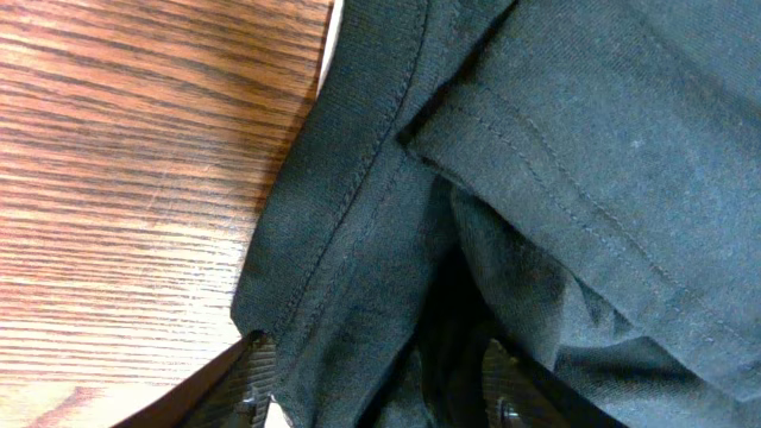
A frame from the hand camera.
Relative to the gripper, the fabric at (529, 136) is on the right.
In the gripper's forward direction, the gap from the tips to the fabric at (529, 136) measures 2.4 cm.
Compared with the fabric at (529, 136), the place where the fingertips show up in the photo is lower.
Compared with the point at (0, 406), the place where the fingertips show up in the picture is higher.
